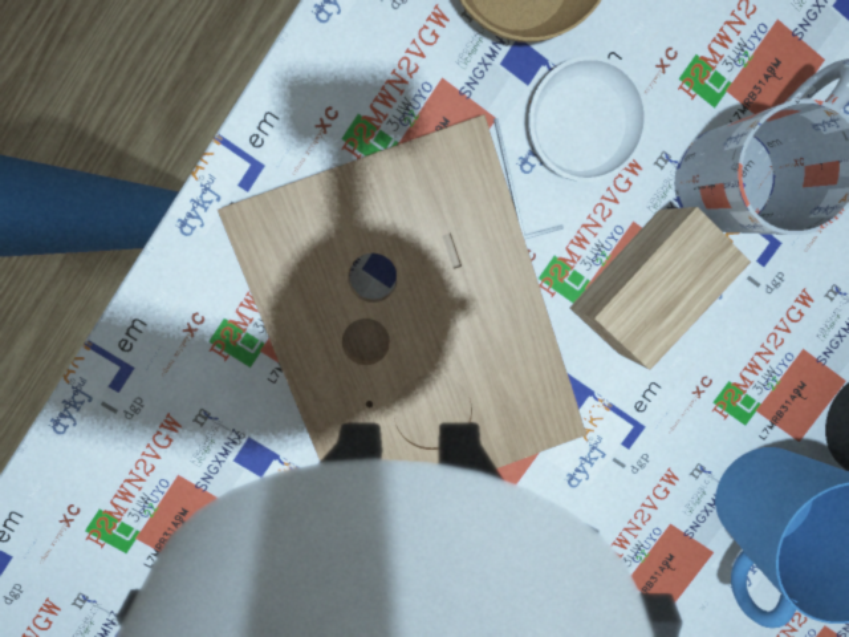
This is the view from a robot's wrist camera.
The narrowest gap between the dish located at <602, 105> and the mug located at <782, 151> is 3.4 cm.
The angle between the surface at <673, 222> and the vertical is 1°.
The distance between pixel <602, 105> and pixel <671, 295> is 12.9 cm.
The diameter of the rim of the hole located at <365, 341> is 3.0 cm.
